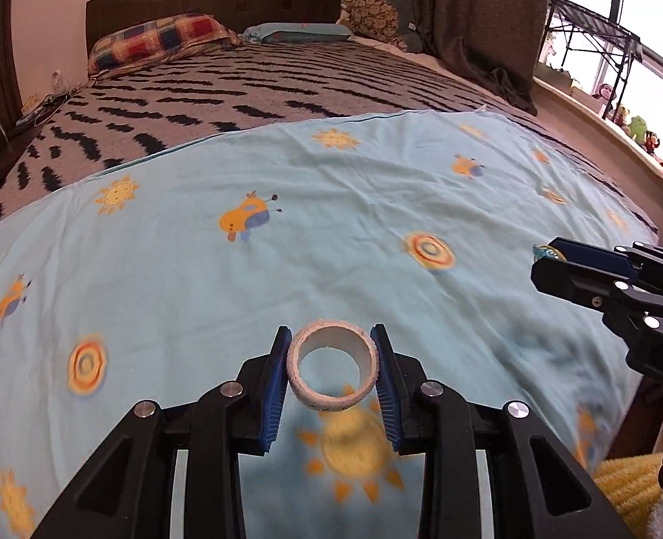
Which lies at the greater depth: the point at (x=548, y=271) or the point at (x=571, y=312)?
The point at (x=571, y=312) is farther.

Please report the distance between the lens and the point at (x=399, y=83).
Depth: 65.7 cm.

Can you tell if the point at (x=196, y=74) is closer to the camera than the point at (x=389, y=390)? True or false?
false

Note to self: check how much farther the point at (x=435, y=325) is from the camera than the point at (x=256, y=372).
By about 10.5 cm.

